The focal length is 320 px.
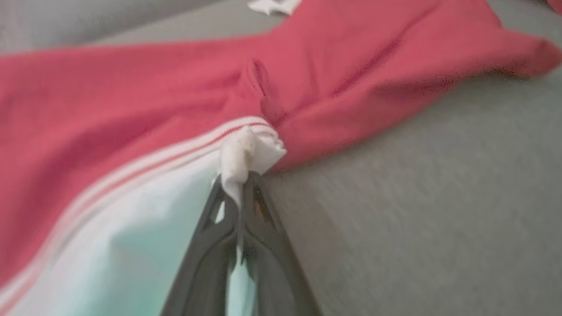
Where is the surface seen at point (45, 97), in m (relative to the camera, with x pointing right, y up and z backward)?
(-0.127, 0.033, -0.157)

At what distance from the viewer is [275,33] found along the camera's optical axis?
22.8cm

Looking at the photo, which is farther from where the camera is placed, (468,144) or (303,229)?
(468,144)

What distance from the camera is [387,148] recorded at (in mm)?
178

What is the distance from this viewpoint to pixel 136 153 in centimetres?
14.0

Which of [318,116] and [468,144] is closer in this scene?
[318,116]

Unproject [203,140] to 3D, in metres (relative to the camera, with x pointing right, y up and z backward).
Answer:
(-0.034, 0.008, -0.137)

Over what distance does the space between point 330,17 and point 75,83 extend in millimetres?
180

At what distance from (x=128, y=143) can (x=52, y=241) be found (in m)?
0.055

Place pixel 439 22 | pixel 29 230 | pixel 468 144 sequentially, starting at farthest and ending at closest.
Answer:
pixel 439 22 → pixel 468 144 → pixel 29 230

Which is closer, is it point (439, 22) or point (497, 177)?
point (497, 177)

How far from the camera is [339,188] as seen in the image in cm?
15.8

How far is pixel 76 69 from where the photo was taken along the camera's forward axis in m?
0.173

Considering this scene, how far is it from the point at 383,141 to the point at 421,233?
54 mm

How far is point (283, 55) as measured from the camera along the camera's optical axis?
0.202m

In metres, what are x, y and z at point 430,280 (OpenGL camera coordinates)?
(0.059, -0.048, -0.134)

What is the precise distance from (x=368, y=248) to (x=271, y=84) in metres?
0.099

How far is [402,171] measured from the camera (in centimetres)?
16.8

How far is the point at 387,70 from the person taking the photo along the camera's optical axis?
7.32 inches

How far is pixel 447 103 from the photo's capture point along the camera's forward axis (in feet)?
0.674

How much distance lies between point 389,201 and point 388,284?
0.039 m

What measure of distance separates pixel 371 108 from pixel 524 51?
0.105 m

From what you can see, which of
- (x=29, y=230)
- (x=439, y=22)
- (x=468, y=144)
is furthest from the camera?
(x=439, y=22)
